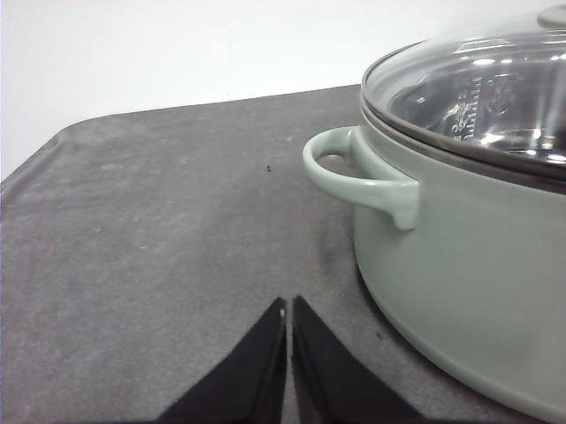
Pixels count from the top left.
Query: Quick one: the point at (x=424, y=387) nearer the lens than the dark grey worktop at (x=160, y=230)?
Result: yes
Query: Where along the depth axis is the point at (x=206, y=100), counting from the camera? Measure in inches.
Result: ~28.8 in
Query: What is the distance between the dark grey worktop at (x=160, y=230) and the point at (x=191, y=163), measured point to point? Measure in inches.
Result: ~5.9 in
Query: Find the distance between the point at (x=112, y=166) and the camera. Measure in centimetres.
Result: ~54.0 cm
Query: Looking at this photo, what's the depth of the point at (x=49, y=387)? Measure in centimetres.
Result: ~25.5 cm
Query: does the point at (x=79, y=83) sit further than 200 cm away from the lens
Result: no
